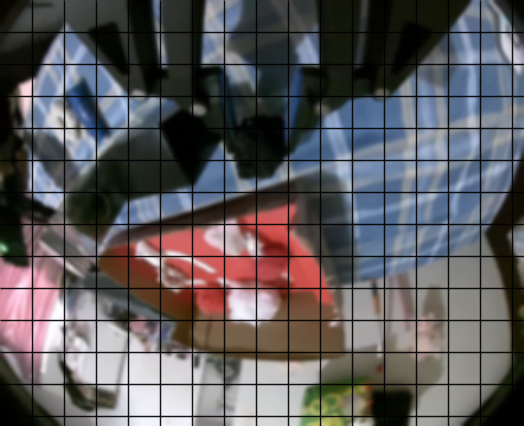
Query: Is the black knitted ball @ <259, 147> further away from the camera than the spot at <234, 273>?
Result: no
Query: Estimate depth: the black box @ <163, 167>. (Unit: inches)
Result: about 3.9 inches
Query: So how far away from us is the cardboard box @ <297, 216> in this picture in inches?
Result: about 5.6 inches
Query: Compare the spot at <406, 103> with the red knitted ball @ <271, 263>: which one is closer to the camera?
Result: the spot at <406, 103>
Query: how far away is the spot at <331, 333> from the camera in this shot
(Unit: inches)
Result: about 10.5 inches
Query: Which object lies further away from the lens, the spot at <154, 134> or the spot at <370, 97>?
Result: the spot at <370, 97>
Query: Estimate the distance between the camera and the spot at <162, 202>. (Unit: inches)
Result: about 8.2 inches
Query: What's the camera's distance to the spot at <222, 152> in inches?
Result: about 6.5 inches
